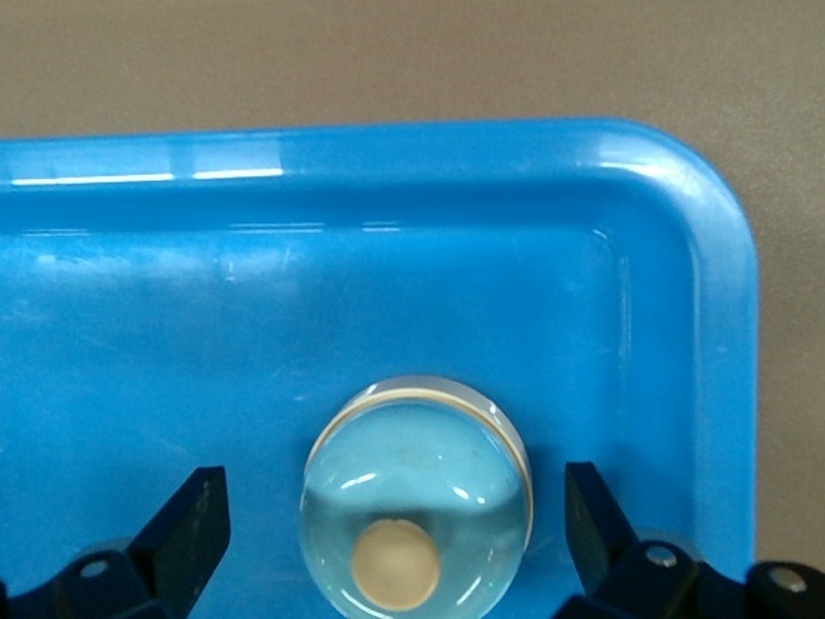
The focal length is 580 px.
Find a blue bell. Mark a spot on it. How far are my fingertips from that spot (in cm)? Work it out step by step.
Where the fingertips would meet: at (396, 474), depth ~ 16.4 cm
Blue bell: at (412, 498), depth ~ 13.1 cm
Forward = object depth - fingertip depth = 13.1 - 16.4 = -3.3 cm
Right of the fingertips ~ 0.6 cm
Down from the fingertips ~ -0.7 cm
Distance = sqrt(forward**2 + right**2 + down**2) = sqrt((-3.3)**2 + 0.6**2 + (-0.7)**2) = 3.4 cm
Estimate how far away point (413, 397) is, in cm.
15.2
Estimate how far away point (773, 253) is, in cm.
15.5
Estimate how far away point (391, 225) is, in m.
0.163
